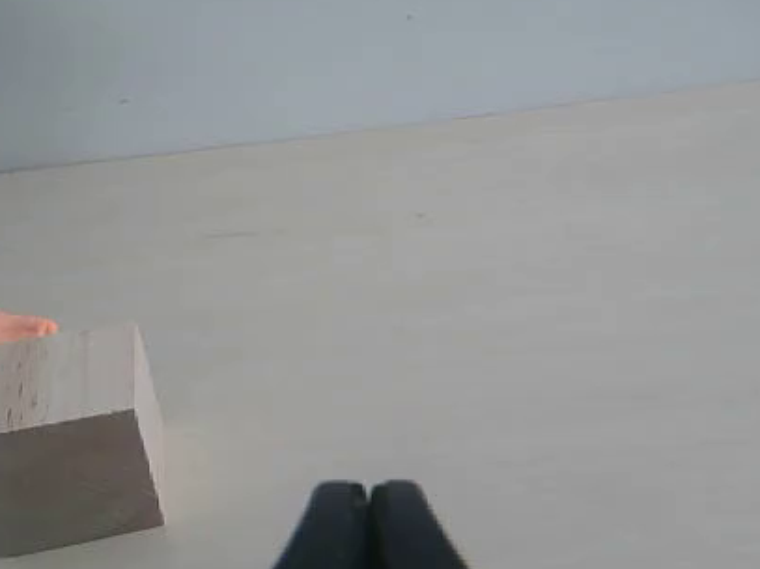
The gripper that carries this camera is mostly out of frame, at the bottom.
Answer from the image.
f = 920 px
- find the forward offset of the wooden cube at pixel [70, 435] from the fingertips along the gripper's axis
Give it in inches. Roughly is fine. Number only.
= 8
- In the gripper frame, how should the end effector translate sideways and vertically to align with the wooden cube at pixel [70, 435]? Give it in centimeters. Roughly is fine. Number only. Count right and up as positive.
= [-10, -9]
